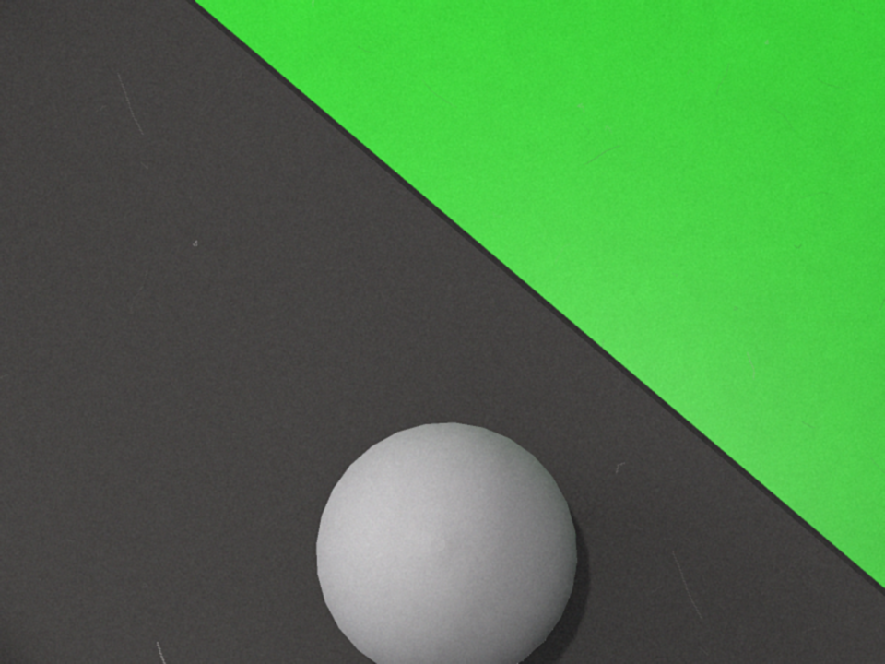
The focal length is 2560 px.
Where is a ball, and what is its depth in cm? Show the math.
Pixel: (446, 549)
Edges: (317, 543), (575, 543)
Size in pixels = 575 - 317 = 258 px
Real size ~ 6.7 cm
Depth = focal length * real size / size in pixels = 2560 * 6.7 / 258 = 66.5 cm
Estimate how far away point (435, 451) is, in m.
0.653
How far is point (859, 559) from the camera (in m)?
1.637
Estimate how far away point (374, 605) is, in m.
0.646
